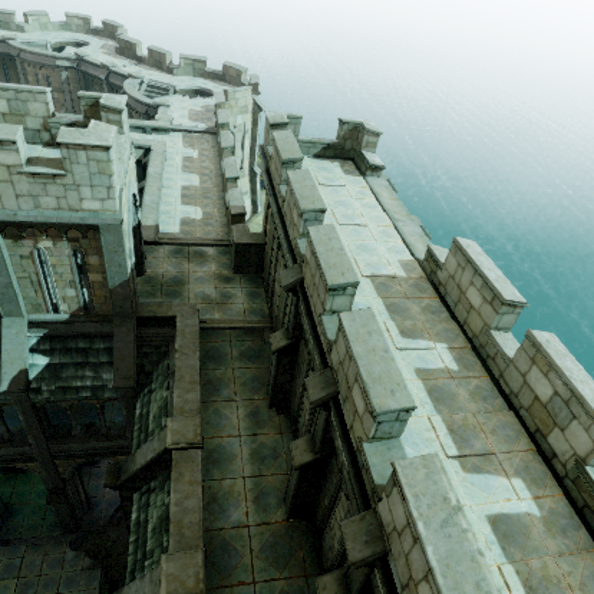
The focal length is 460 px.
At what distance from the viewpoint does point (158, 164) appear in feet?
82.8

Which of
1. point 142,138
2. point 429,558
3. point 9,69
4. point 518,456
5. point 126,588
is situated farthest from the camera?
point 9,69

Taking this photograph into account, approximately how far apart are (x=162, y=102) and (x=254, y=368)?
25090 millimetres

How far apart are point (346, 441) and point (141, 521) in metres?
7.41

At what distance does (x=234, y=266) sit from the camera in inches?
731

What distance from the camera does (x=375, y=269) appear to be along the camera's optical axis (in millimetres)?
11843

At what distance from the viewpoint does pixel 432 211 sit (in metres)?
79.7

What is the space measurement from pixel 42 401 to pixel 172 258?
724cm

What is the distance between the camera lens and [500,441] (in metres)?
7.92

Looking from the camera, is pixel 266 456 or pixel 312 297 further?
pixel 266 456

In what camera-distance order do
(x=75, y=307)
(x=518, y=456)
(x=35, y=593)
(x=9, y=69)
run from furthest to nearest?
(x=9, y=69) > (x=35, y=593) > (x=75, y=307) > (x=518, y=456)

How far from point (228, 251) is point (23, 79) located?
34.0 meters

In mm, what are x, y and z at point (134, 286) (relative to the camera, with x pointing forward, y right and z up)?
(14815, -5203, 306)

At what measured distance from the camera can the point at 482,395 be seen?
8.82 metres

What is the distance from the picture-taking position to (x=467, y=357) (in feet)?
31.5

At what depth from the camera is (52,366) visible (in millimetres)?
14931

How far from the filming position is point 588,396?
23.5ft

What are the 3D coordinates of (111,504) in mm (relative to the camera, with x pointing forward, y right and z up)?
(20716, -8588, -9619)

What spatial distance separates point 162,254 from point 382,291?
442 inches

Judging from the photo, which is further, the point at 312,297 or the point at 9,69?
the point at 9,69

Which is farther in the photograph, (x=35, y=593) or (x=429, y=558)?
(x=35, y=593)

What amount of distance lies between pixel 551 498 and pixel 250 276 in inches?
542

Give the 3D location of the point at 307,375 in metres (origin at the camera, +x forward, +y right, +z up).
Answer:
(11.58, 0.28, -2.01)
